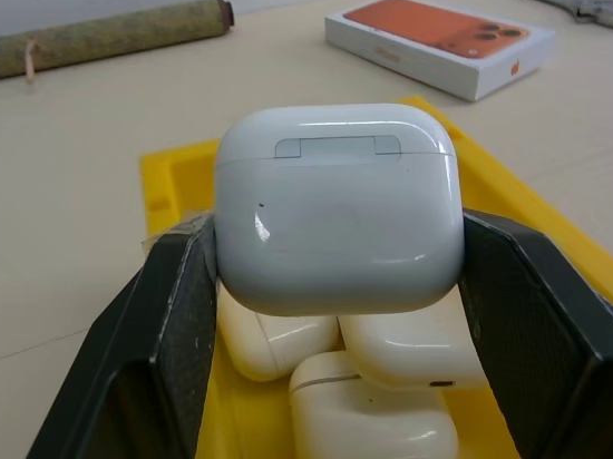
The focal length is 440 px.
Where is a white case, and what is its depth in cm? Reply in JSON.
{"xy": [346, 419], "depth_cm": 14.6}
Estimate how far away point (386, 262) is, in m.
0.083
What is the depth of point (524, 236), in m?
0.074
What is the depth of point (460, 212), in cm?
8.9
